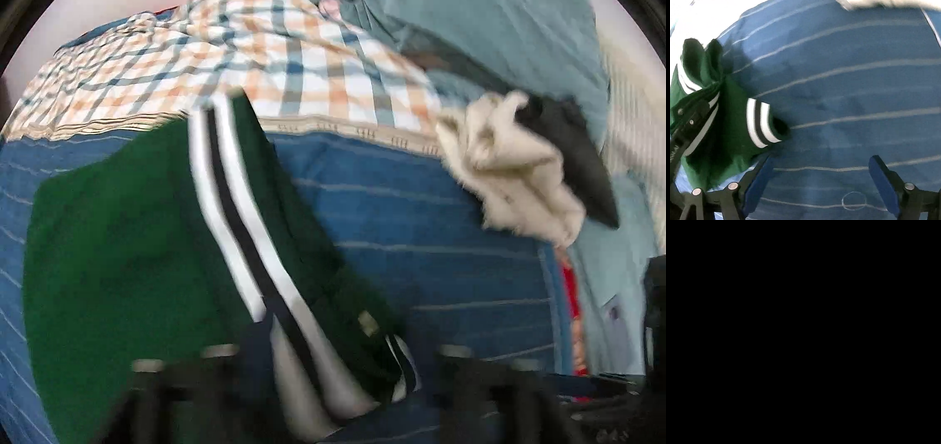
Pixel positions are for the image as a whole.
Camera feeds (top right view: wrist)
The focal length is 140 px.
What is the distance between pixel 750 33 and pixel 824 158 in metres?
0.29

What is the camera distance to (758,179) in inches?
3.20

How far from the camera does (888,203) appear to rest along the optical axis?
61mm

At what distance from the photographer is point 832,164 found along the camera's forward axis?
0.579 feet

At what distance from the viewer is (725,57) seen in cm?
29.0

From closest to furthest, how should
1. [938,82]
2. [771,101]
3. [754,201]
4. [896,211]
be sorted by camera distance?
[896,211]
[754,201]
[938,82]
[771,101]

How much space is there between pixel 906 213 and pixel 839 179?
139 mm

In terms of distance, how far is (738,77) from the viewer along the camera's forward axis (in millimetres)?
262

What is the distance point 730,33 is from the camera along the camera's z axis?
0.975 feet

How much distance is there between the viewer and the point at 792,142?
0.665ft

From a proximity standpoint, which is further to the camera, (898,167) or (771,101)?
(771,101)

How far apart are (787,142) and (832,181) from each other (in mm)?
87

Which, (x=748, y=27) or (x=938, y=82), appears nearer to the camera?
(x=938, y=82)

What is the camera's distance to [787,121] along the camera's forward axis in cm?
20.8

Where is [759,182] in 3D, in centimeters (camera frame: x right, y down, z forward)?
(-3.2, 4.8, 8.3)

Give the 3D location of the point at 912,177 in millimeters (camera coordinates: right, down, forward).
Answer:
(141, 88, 131)

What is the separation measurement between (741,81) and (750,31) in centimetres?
11.8
